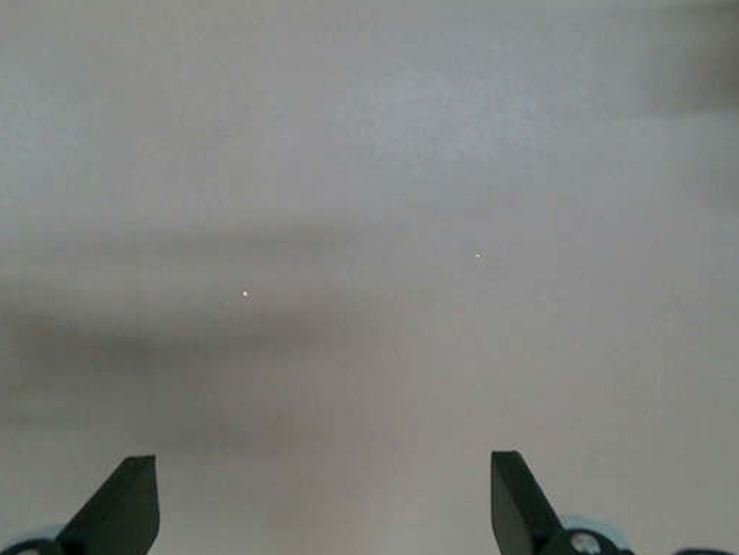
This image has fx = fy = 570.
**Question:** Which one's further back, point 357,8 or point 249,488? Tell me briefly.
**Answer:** point 249,488

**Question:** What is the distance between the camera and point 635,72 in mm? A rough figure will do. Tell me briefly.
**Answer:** 553 mm.

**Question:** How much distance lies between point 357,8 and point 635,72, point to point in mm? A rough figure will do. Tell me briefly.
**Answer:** About 282 mm apart.

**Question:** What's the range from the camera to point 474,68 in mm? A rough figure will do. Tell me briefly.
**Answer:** Approximately 554 mm.

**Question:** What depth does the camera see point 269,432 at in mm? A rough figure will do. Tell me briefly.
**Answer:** I'd estimate 631 mm.

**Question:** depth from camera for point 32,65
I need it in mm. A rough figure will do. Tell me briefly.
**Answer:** Roughly 559 mm.

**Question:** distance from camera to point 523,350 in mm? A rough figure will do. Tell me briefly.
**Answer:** It's about 609 mm away.

